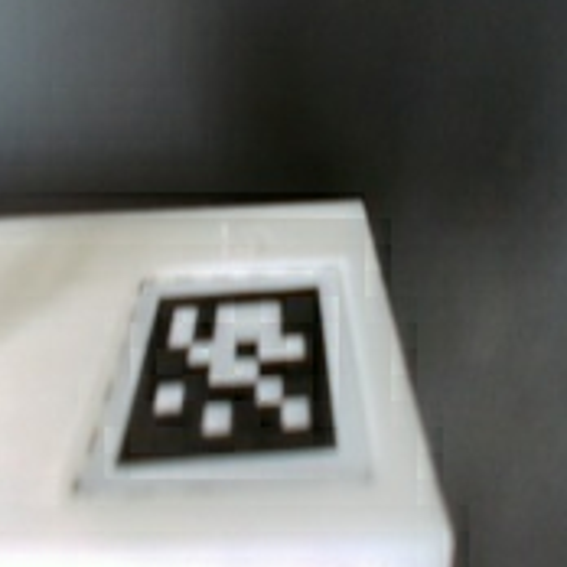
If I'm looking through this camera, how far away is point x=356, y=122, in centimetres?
Roughly 9.9 centimetres.
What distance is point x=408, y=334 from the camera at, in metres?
Roughly 0.108 metres.
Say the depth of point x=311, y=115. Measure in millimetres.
Roughly 99 millimetres.
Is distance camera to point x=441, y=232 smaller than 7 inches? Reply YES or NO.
YES.
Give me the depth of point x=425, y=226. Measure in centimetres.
Roughly 10.3 centimetres.
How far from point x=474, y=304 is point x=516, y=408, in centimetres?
Roughly 1.7 centimetres.
